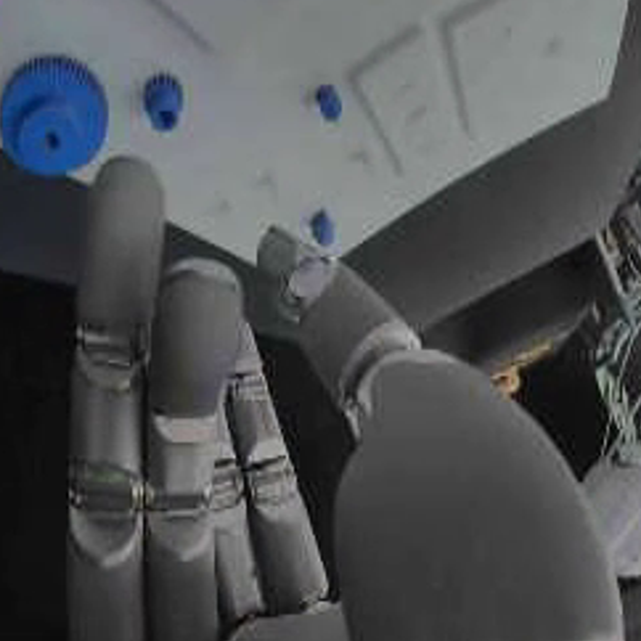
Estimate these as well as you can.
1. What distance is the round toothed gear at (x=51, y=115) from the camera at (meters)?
The depth is 0.138m.
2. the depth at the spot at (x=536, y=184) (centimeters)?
Maybe 38.8cm.
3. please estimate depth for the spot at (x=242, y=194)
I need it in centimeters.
It's 27.2cm away.
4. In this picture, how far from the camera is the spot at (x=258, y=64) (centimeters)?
Maybe 19.0cm.
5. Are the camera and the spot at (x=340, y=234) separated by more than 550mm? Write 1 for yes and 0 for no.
0
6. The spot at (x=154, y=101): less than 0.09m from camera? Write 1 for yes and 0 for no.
0
